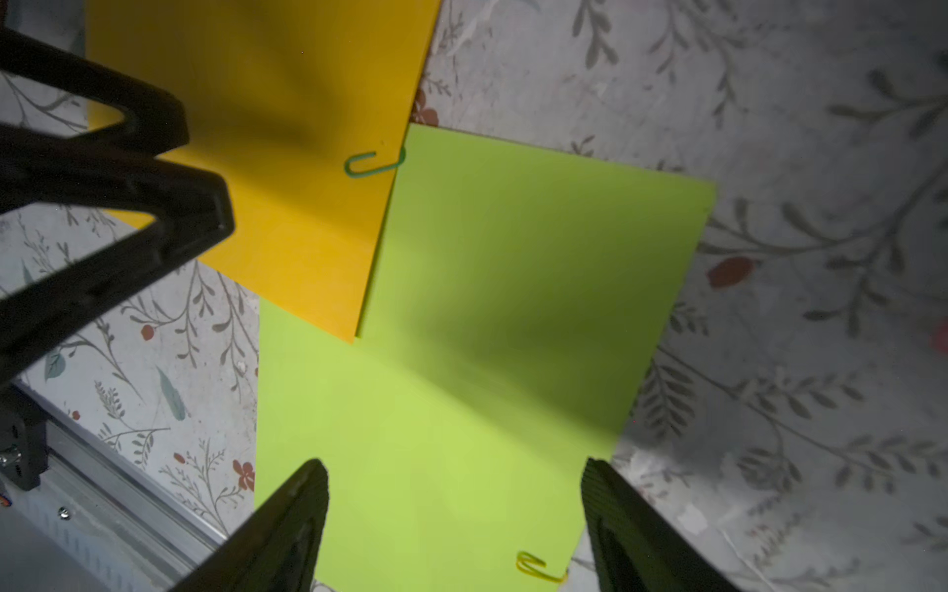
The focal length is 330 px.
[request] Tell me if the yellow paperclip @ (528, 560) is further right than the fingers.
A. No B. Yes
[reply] B.
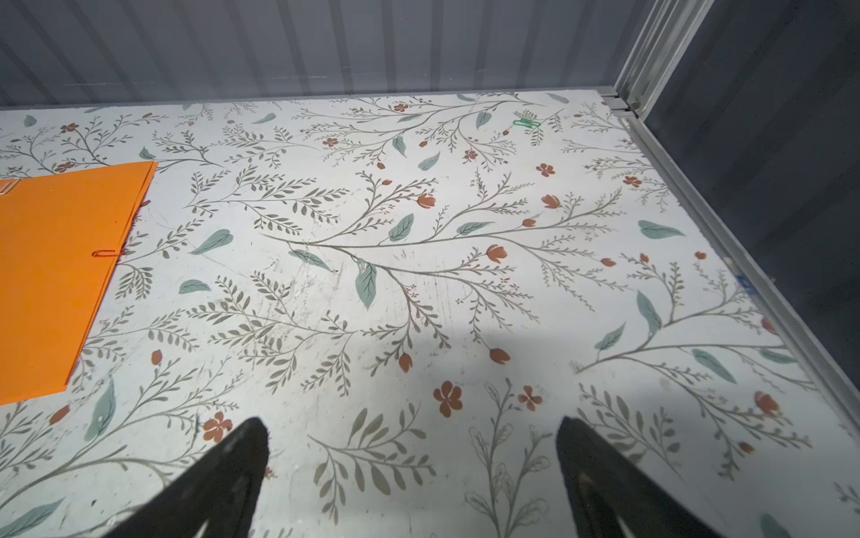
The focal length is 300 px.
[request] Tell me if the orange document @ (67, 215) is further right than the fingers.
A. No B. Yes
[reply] A.
